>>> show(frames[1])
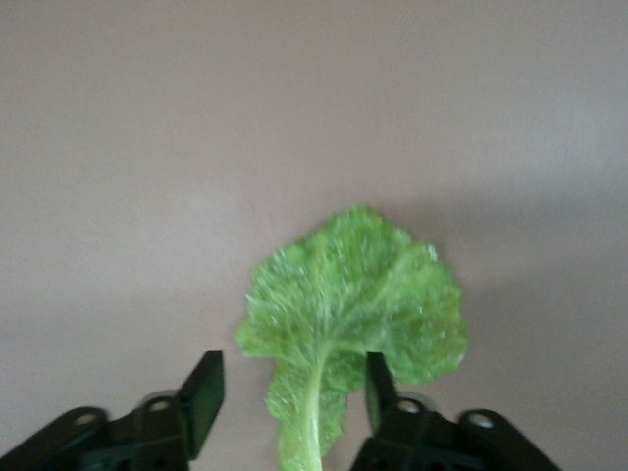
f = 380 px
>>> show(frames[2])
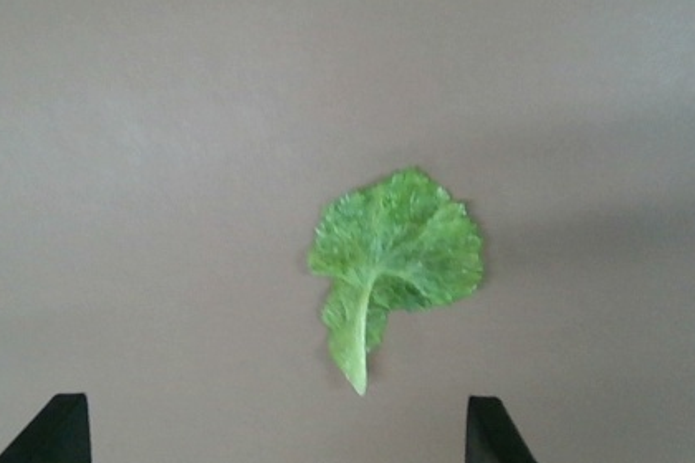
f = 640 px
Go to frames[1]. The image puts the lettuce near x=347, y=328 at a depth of 22.1 cm.
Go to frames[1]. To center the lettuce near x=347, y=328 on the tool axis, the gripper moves 2.8 cm to the right and 0.6 cm up.
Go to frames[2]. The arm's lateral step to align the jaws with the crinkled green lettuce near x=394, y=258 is 6.8 cm to the right.
